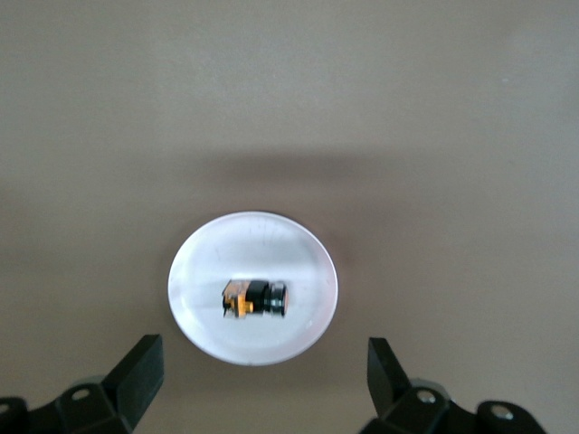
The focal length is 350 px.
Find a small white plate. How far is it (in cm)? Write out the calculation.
Location: (251, 244)
Edges: (168, 288), (337, 288)
Apparent size = 337 - 168 = 169 px
Physical size ~ 18.5 cm
Depth = focal length * physical size / apparent size = 350 * 18.5 / 169 = 38.3 cm
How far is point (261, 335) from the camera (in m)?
0.416
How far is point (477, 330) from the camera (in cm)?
42.8
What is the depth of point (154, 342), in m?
0.141
